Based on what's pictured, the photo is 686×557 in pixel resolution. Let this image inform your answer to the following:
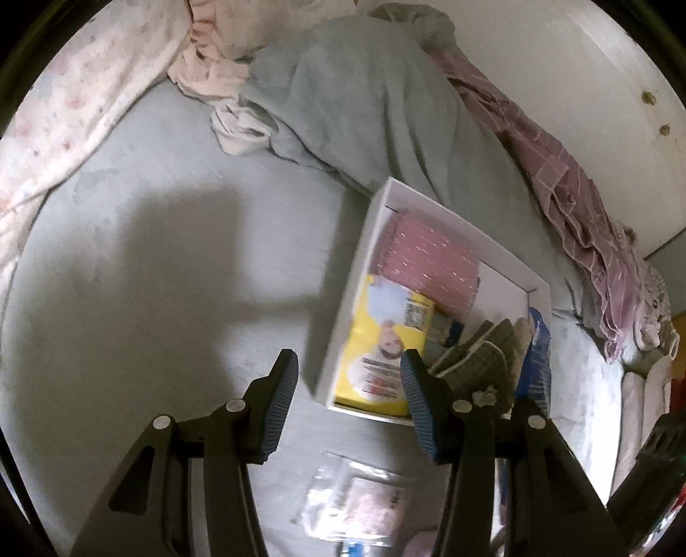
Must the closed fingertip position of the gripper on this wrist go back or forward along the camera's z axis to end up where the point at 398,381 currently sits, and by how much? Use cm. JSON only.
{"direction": "forward", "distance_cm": 4.9}

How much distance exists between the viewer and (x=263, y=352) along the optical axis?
0.181 meters

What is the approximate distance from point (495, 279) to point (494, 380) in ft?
0.478

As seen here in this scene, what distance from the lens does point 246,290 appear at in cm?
19.5

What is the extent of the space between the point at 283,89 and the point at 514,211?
0.283m

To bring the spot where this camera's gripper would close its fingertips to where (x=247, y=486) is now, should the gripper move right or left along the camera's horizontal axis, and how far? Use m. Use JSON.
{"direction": "left", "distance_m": 0.026}

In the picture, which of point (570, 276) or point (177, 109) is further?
point (570, 276)

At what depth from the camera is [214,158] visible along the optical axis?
0.753 feet

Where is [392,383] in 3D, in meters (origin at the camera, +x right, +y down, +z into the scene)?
(0.032, 0.069, 0.177)

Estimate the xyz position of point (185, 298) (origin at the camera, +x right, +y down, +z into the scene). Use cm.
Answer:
(-12.4, 0.9, 17.3)

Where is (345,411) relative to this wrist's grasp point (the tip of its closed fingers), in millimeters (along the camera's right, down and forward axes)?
(-1, 42, 21)

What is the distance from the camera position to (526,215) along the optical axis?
250mm

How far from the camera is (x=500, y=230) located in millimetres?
259

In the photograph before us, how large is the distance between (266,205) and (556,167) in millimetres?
349

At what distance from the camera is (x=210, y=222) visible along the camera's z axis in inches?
8.01

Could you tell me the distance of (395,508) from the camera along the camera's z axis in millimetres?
158

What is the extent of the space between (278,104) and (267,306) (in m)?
0.199

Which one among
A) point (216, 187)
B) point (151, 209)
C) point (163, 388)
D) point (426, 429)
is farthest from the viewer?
point (216, 187)

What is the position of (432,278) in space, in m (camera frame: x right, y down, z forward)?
(0.074, -0.008, 0.224)

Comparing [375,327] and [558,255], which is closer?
[375,327]

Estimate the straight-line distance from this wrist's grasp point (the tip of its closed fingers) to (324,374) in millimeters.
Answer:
58

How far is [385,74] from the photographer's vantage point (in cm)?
18.4

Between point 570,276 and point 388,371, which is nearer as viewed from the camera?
point 388,371

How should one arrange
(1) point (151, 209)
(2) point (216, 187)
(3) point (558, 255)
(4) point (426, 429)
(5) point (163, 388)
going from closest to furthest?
(4) point (426, 429)
(5) point (163, 388)
(1) point (151, 209)
(2) point (216, 187)
(3) point (558, 255)

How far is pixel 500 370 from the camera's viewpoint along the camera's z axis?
0.631 feet

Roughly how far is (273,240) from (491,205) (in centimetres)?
23.0

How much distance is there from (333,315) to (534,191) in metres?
0.273
